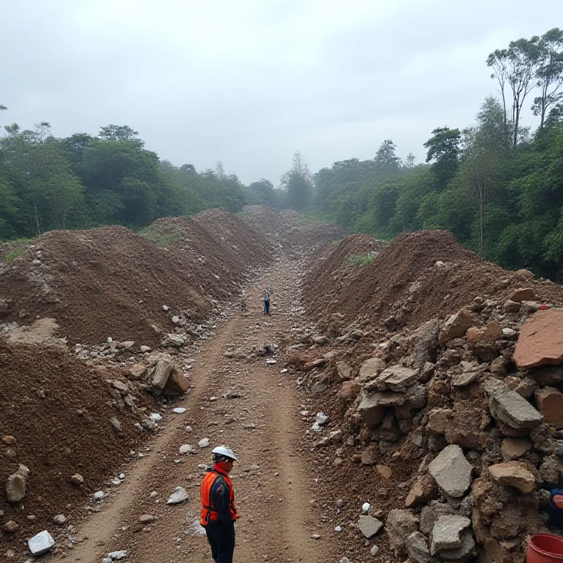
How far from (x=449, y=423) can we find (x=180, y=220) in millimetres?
23580

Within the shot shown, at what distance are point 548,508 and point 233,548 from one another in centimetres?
328

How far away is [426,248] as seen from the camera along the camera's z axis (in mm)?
14098

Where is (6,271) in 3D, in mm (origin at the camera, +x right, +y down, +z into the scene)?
(-9160, -350, 13509)

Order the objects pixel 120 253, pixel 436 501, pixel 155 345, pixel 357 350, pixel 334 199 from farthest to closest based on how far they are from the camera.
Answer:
1. pixel 334 199
2. pixel 120 253
3. pixel 155 345
4. pixel 357 350
5. pixel 436 501

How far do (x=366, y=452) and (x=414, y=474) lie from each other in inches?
38.8

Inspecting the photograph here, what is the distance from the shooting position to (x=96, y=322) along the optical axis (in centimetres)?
1199

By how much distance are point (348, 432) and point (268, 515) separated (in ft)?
6.54

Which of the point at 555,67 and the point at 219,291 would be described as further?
the point at 555,67

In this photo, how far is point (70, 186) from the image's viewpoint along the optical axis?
27613 millimetres

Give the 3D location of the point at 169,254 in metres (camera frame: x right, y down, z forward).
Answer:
(-5.42, -1.32, 19.42)

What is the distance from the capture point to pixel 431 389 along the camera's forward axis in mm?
5773

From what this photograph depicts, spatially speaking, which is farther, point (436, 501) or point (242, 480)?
point (242, 480)

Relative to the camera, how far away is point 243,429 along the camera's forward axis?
7.77 metres

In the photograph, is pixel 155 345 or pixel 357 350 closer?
pixel 357 350

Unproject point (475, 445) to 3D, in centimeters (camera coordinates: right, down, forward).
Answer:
(231, 195, 476)

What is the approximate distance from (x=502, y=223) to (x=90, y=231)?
68.1 feet

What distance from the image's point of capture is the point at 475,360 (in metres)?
5.63

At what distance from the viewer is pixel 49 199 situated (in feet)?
87.7

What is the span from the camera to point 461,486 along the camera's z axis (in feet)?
14.7

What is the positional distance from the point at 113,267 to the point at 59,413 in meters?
9.26

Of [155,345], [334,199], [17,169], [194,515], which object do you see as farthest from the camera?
[334,199]

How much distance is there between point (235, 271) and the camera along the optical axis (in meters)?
24.3
